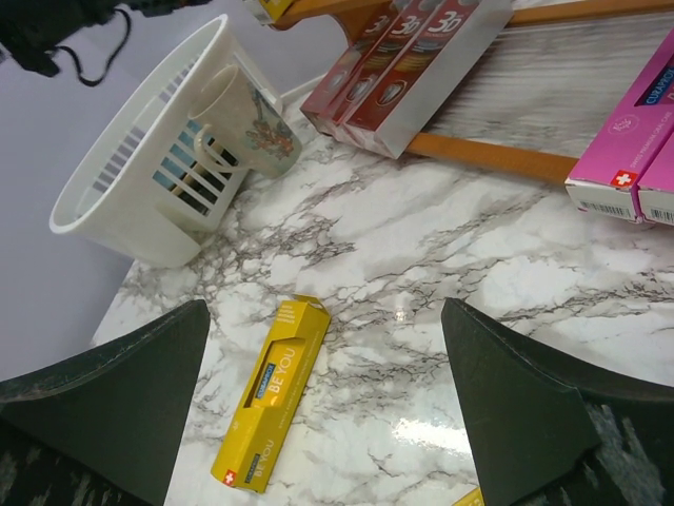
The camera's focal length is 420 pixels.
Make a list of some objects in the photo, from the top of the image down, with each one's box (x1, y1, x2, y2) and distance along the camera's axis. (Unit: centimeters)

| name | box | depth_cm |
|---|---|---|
| red and white box | [300, 0, 410, 133] | 50.7 |
| red and white box | [319, 0, 445, 141] | 46.3 |
| white plastic basket | [49, 16, 281, 267] | 52.6 |
| pink box | [566, 31, 674, 222] | 23.2 |
| white floral mug | [190, 65, 302, 178] | 51.0 |
| yellow toothpaste box | [212, 295, 331, 493] | 32.6 |

